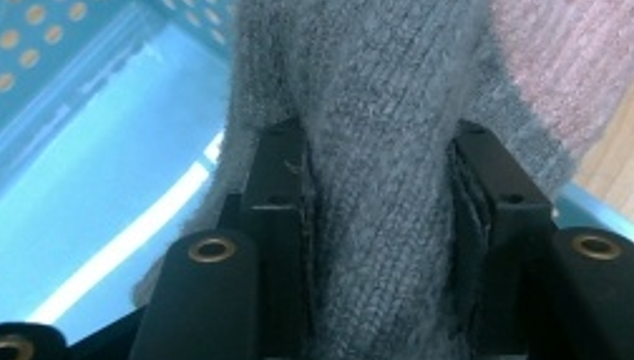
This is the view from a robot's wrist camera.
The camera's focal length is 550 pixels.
Q1. Depth to the surface at (44, 64), please. Reply in plain English.
A1. Around 10.1 in.

Q2. I want to know how far the grey-and-pink knitted glove at pixel (431, 61) is from the camera. Reply in plain English.
A2. It's about 3.7 in away.

Q3. Tell me which of the surface at (383, 31) and the surface at (132, 76) is more distant from the lens. Reply in plain English.
A3. The surface at (132, 76) is the farther one.

Q4. Range to the surface at (469, 313)? Reply in plain English.
A4. Approximately 3.4 in.

Q5. Work out how far the surface at (388, 278) is from the camera's viewpoint. Reply in plain English.
A5. The surface at (388, 278) sits about 3.4 in away.

Q6. How far does the surface at (454, 91) lie from the point of view of this shot? Reply in plain English.
A6. Looks like 3.9 in.

Q7. Measure the surface at (584, 195) to the grey-and-pink knitted glove at pixel (431, 61), straight line. Reply in plain English.
A7. roughly 3.9 in

